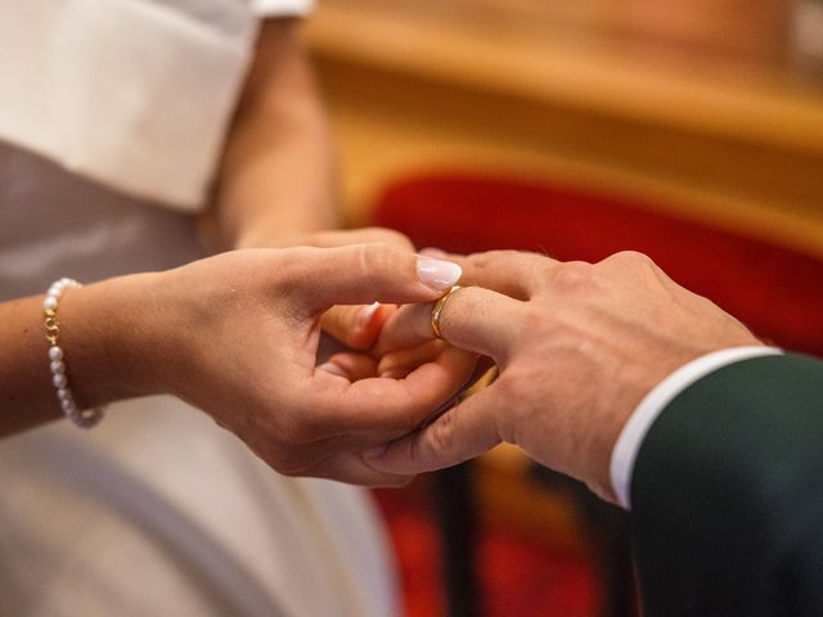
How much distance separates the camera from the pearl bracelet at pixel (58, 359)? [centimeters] 67.1 cm.
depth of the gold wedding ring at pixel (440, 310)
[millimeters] 631 mm.
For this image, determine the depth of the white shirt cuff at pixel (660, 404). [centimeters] 55.3 cm.
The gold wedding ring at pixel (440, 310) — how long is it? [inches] 0.8 in.
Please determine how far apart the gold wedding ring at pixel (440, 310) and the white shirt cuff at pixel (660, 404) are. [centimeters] 11.2 cm.
